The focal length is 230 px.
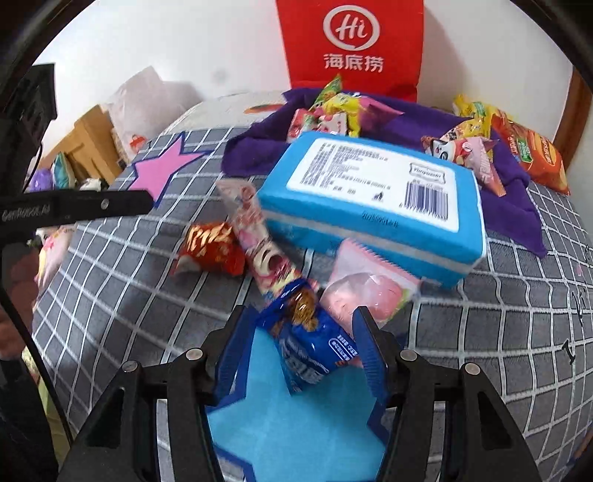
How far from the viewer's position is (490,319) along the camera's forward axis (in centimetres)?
12.9

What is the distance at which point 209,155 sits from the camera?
0.936 feet

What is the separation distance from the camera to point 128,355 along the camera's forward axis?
5.37 inches

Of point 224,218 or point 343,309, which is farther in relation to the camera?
point 224,218

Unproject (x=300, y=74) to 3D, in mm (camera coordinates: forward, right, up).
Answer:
(307, -1, 308)

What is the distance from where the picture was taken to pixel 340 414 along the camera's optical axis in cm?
11.2

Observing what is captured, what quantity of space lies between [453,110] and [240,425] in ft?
1.92

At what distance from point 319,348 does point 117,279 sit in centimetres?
21.7

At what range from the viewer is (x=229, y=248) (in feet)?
0.56

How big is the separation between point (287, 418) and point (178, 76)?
725 mm

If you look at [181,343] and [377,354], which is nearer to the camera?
[377,354]

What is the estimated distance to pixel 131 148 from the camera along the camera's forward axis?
461 mm

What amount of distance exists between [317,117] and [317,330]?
22.5 centimetres

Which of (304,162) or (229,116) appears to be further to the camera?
(229,116)

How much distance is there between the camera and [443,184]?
132 mm

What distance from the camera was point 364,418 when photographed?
0.11m

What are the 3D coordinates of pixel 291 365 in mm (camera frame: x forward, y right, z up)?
(120, -5, -65)
